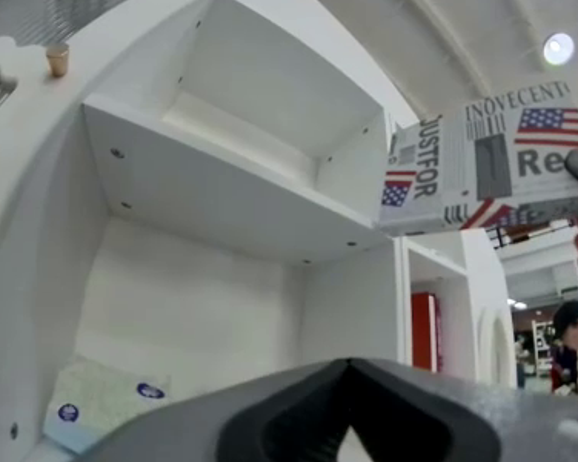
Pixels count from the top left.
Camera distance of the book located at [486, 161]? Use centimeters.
19.3cm
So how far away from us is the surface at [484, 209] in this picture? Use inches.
7.1in
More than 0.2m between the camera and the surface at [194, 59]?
yes
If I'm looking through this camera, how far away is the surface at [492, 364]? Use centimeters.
96.2cm
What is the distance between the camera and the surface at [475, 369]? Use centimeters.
34.1cm
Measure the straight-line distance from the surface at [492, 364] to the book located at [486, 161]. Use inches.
62.4in
